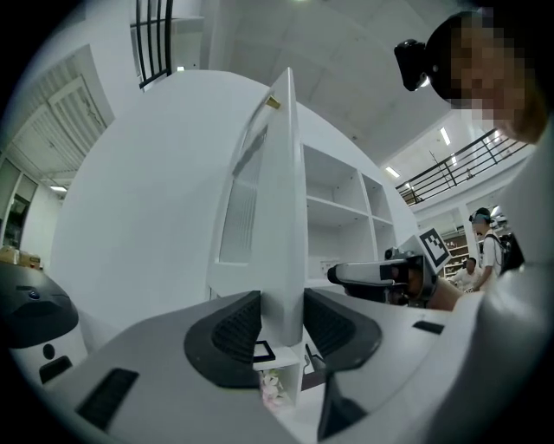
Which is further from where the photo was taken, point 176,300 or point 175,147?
point 175,147

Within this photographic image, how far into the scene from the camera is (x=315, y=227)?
75.1 centimetres

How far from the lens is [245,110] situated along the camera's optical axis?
85.9 cm

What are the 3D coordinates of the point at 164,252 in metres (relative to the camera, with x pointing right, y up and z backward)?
(-0.483, -0.128, -0.443)

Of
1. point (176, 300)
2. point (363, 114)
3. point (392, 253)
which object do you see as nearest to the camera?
point (392, 253)

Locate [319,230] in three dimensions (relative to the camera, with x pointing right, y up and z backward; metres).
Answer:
(0.243, -0.045, -0.759)

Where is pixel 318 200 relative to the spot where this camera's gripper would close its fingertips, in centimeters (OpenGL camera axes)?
(15.1, 14.1, -39.6)

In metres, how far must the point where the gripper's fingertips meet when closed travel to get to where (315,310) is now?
0.034

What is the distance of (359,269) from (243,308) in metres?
0.144

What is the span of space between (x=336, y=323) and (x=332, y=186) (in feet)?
3.087

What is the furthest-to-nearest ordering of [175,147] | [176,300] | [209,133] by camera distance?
[209,133], [175,147], [176,300]

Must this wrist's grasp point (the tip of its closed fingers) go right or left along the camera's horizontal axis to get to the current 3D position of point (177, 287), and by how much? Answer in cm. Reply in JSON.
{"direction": "left", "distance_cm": 41.7}

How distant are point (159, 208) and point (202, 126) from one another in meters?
0.604

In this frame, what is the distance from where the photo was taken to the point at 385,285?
13.4 centimetres

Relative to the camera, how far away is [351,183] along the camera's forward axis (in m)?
0.742

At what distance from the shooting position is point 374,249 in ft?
1.828

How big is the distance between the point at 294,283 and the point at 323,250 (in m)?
0.682

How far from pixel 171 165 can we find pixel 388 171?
6044mm

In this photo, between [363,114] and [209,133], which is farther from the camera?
[363,114]

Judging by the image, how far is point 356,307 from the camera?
63mm

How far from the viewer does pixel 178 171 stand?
0.551 m

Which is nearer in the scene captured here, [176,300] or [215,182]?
[176,300]

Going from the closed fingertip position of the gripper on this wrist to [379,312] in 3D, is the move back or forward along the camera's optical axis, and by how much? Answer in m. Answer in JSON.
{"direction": "back", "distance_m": 0.058}

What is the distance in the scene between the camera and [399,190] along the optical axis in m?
3.453

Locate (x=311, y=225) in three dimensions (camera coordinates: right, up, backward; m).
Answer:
(0.186, -0.019, -0.745)

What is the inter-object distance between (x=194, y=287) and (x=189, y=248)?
0.163 metres

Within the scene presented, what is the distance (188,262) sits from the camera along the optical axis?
1.534 ft
